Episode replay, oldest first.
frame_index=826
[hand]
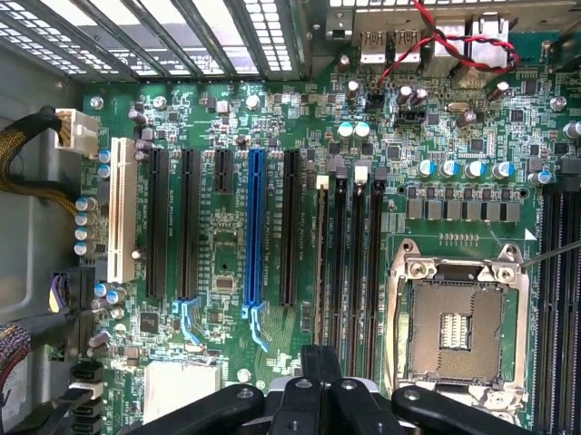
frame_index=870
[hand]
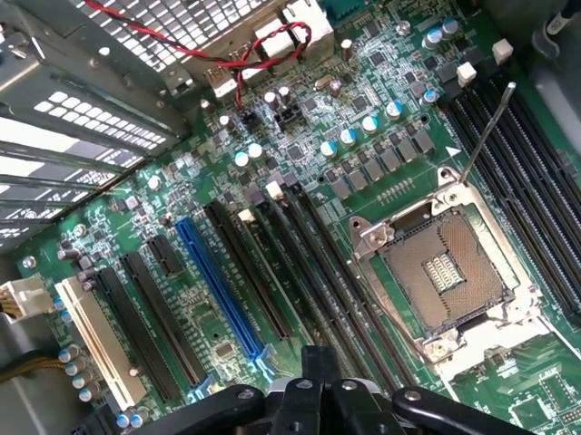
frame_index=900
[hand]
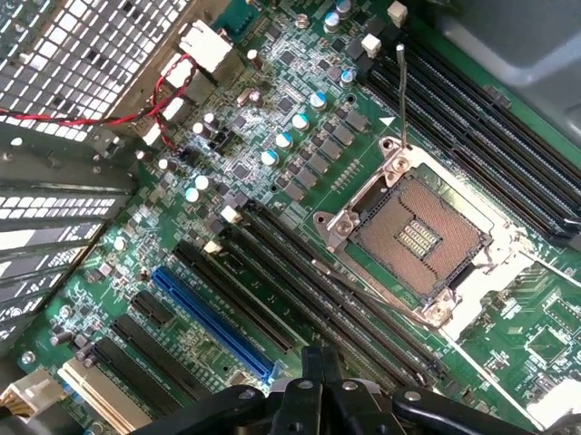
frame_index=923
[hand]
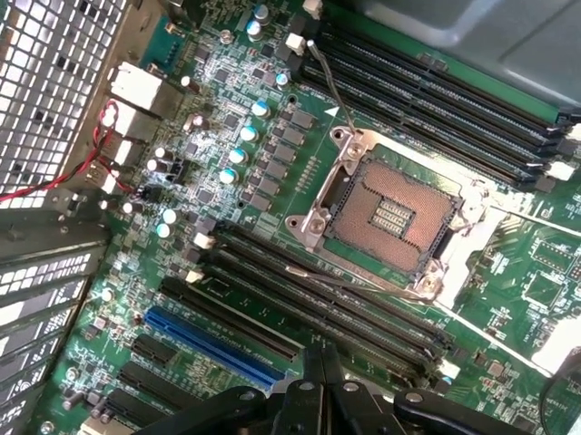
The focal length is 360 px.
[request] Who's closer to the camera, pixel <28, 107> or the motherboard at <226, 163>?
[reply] pixel <28, 107>
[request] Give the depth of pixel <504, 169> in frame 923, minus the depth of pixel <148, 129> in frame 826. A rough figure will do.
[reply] -0.03 m
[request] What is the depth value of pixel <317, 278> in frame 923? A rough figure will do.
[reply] 0.20 m
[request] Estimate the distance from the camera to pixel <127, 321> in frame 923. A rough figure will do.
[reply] 0.22 m
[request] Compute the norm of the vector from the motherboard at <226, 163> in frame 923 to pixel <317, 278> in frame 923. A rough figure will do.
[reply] 0.08 m
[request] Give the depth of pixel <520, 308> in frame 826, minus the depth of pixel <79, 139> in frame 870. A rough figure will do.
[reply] 0.04 m
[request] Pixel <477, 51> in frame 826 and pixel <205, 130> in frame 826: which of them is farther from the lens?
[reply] pixel <205, 130> in frame 826
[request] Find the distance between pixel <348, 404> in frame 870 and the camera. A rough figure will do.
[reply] 0.09 m
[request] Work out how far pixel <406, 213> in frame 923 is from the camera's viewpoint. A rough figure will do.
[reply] 0.20 m
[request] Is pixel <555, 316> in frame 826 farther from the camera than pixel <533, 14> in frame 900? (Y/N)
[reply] Y
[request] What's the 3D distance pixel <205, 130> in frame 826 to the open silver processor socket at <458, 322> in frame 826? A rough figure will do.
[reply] 0.19 m
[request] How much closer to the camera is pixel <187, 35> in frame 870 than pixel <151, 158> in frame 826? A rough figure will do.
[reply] 0.05 m
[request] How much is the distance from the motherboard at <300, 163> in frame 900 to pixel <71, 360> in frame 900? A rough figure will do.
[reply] 0.18 m
